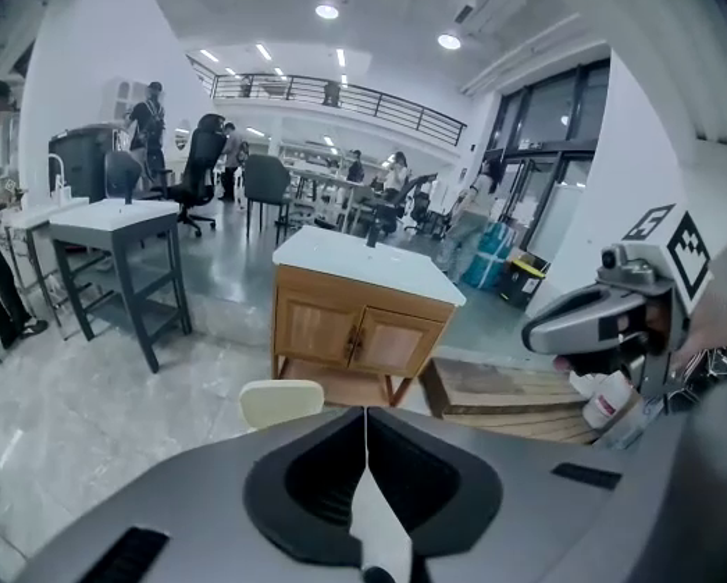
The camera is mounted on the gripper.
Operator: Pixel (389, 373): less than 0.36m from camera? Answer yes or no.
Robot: no
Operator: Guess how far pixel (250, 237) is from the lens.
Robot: Looks like 2.02m.
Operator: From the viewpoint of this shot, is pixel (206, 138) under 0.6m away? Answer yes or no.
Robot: no
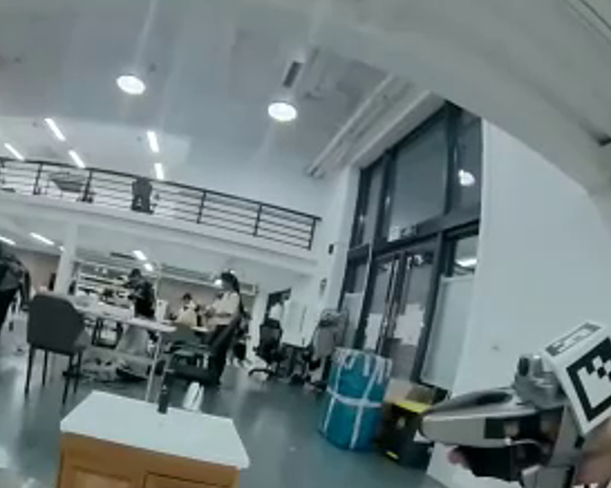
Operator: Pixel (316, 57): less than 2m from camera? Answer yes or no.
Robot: no
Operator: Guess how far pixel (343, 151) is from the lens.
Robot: Looks like 7.02m.
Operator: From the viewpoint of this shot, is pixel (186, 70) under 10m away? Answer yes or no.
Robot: yes
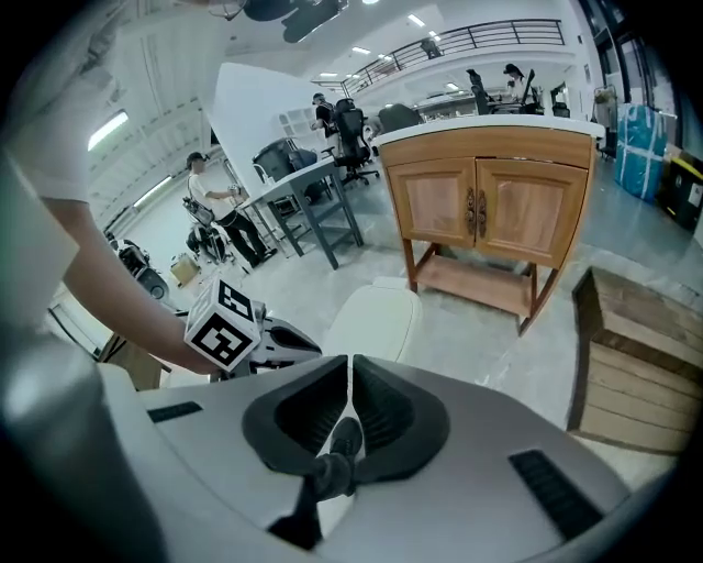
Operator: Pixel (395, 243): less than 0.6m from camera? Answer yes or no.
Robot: no
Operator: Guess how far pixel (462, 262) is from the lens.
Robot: Looks like 0.78m.
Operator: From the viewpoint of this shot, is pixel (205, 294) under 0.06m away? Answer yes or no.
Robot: no
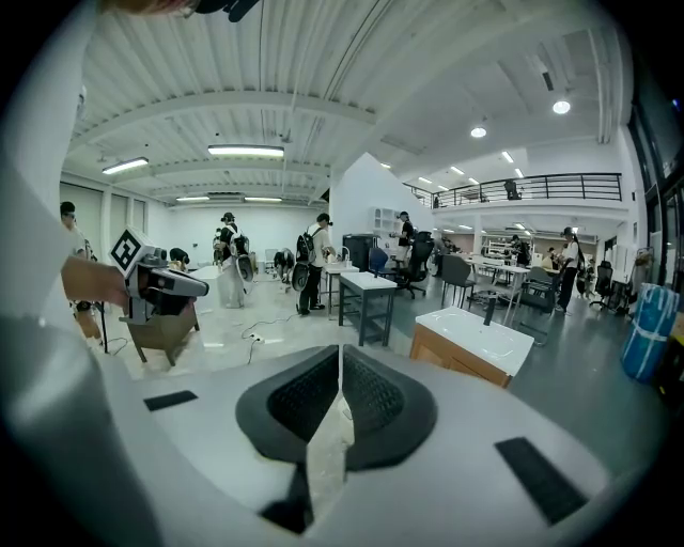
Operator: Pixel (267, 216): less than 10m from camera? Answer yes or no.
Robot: yes
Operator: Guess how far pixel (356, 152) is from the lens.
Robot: Looks like 2.25m.
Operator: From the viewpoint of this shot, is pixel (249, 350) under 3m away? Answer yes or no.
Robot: yes
